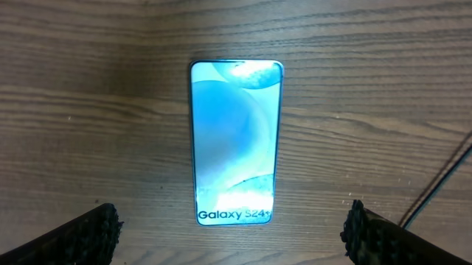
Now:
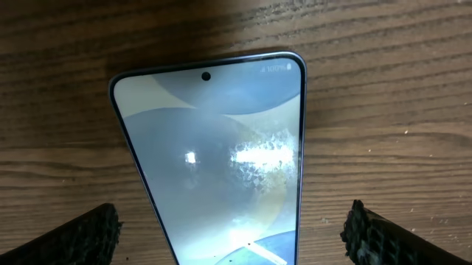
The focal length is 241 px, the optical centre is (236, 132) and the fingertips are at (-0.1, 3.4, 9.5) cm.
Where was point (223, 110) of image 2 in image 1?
[241, 85]
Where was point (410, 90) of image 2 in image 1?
[336, 91]
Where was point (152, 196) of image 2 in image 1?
[193, 139]
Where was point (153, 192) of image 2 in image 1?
[194, 137]
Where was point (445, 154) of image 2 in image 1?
[362, 136]
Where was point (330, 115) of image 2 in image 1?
[295, 100]
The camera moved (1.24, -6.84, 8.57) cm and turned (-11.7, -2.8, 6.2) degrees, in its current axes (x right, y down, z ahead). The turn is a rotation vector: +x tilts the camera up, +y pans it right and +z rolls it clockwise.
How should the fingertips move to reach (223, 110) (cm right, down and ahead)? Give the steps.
Match in image 1: (241, 85)
Lens distortion: small
Without the rotation = (241, 85) rotated by (11.7, 2.8, -6.2) degrees = (245, 30)
Shift in y = 30 - 110 = -80 px
Pixels from centre = 30 - 132 = -102 px
Depth = (focal length × move down - pixels from centre × move ahead) / shift = (241 × (-6.84) - (-102) × 8.57) / (-80) = (-1648.44 - (-874.14)) / (-80) = -774.3 / (-80) = 9.7 cm
Right of the camera = (x - centre x) × depth / focal length = (223 - 236) × 9.7 / 241 = -0.5 cm
Down from the camera = (y - centre y) × depth / focal length = (110 - 132) × 9.7 / 241 = -0.9 cm
Offset = (right, down, depth) - fingertips = (-0.5, -0.9, 9.7) - (-0.1, 3.4, 9.5) = (-0.4, -4.3, 0.2) cm
If I closed now, would that point be between the fingertips? no
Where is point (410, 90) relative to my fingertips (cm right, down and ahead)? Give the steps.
Match in image 1: (336, 91)
Lens distortion: small
Without the rotation = (336, 91) rotated by (11.7, 2.8, -6.2) degrees = (349, 24)
Shift in y = 24 - 90 = -66 px
Pixels from centre = 24 - 132 = -108 px
Depth = (focal length × move down - pixels from centre × move ahead) / shift = (241 × (-6.84) - (-108) × 8.57) / (-66) = (-1648.44 - (-925.56)) / (-66) = -722.88 / (-66) = 11.0 cm
Right of the camera = (x - centre x) × depth / focal length = (410 - 236) × 11.0 / 241 = 7.9 cm
Down from the camera = (y - centre y) × depth / focal length = (90 - 132) × 11.0 / 241 = -1.9 cm
Offset = (right, down, depth) - fingertips = (7.9, -1.9, 11.0) - (-0.1, 3.4, 9.5) = (8.0, -5.3, 1.5) cm
If I closed now, would that point be between the fingertips? no
